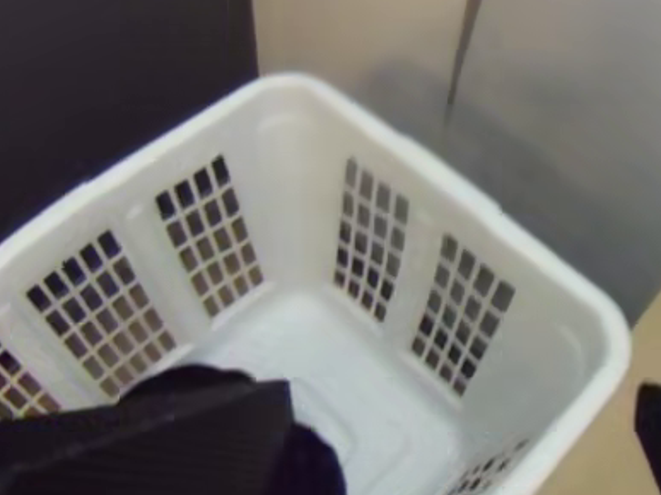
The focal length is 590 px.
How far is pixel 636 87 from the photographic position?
1.814 feet

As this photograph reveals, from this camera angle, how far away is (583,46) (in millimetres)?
582

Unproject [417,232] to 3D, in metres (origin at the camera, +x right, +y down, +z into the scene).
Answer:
(0.077, -0.013, 0.519)

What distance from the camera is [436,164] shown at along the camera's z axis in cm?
48.3

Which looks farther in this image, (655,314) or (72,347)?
(72,347)

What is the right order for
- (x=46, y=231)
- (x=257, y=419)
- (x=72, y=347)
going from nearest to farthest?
(x=257, y=419), (x=46, y=231), (x=72, y=347)

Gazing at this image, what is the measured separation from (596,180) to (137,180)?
52.5 cm

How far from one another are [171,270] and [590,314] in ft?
1.298

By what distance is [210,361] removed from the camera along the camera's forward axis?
0.659 metres

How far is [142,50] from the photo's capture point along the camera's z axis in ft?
3.547

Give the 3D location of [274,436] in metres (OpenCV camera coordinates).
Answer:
(-0.011, 0.034, 0.105)

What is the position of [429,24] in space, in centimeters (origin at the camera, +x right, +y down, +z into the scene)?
(12.9, -31.3, 77.7)

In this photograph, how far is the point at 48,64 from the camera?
956 millimetres

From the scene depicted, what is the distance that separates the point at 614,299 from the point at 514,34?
386mm

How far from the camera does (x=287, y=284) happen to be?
0.689m

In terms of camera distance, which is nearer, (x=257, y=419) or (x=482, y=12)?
(x=257, y=419)

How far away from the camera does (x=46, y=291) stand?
0.484m

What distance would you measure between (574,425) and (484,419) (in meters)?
0.205

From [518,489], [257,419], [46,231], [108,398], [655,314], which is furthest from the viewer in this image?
[108,398]

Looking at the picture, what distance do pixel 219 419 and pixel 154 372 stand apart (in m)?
0.591

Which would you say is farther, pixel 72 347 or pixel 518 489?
pixel 72 347

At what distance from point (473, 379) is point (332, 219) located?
217mm

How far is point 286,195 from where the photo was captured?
24.08 inches
